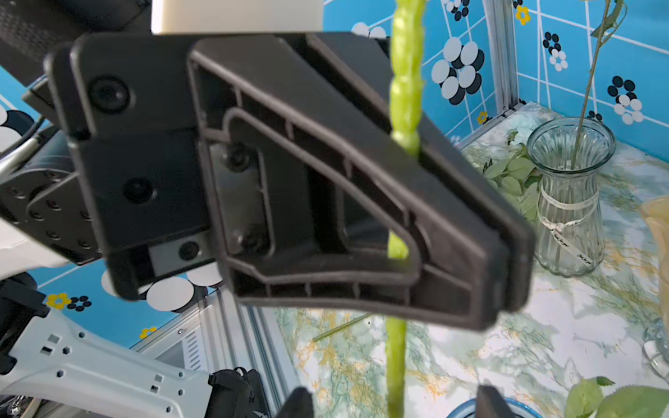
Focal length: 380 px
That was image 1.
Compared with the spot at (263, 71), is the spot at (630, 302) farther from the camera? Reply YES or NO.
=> YES
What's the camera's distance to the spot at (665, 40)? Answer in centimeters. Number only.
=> 47.6
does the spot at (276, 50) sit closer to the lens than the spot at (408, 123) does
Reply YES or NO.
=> NO
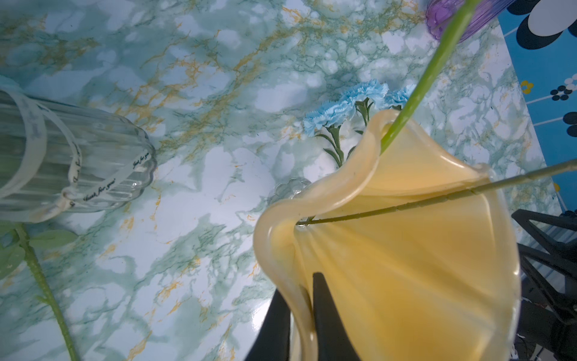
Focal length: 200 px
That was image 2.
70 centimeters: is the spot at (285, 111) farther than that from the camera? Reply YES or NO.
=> NO
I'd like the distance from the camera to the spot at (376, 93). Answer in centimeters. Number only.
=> 29.4
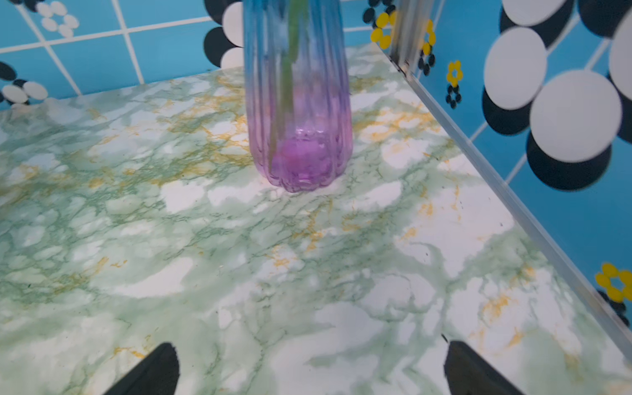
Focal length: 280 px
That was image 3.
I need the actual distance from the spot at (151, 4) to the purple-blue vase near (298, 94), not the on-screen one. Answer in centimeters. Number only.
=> 28.3
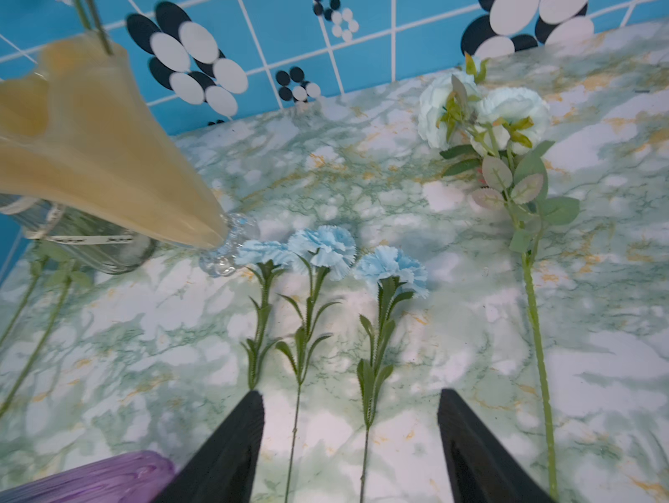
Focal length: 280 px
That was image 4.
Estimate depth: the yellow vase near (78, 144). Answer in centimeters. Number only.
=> 20.0
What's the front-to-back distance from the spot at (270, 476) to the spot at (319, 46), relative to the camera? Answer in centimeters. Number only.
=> 16.4
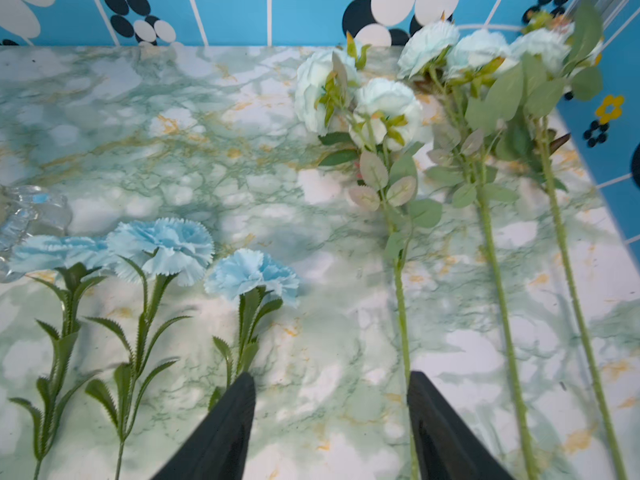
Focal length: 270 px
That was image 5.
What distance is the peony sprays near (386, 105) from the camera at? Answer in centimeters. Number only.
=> 26.5
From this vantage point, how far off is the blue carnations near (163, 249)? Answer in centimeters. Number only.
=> 20.6
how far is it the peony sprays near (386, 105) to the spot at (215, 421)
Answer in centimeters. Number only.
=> 27.5
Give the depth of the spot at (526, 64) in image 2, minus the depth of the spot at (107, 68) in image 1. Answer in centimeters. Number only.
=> 41.5
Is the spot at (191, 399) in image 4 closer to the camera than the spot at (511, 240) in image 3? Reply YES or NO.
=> NO
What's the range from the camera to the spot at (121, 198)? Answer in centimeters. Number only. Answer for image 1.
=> 10.1
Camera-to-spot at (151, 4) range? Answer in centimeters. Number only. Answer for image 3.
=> 35.6
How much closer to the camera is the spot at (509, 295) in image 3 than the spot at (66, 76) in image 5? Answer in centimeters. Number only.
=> 10.8
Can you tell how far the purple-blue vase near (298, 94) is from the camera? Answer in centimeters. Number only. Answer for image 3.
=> 23.1
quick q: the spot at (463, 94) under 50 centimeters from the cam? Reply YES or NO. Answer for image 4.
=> YES
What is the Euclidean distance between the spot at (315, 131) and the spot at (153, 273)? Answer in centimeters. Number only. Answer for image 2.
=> 28.6
